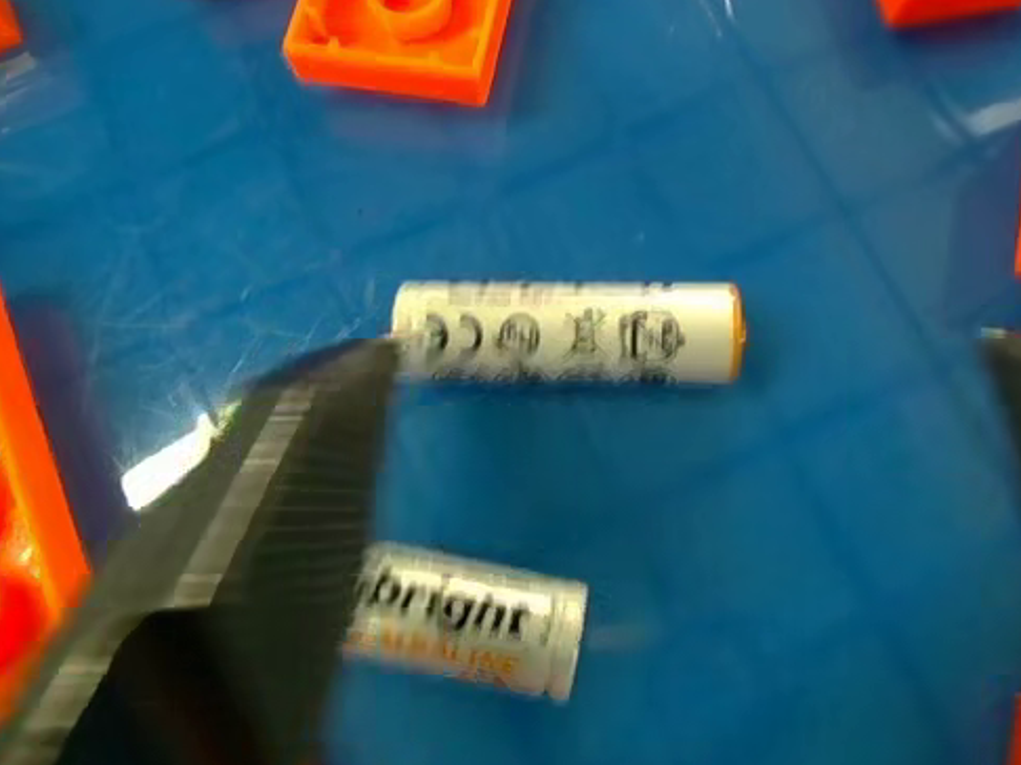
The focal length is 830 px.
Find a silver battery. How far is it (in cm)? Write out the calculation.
Position in the image: (440, 614)
Endpoints: (455, 675), (479, 564)
Size in the image = √((479 − 455)² + (675 − 564)²) = 114 px
Real size ≈ 1.4 cm
Depth = focal length × real size ÷ size in the image = 830 × 1.4 ÷ 114 = 10.2 cm
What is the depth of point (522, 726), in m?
0.105
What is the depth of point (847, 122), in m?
0.134
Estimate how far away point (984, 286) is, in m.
0.124
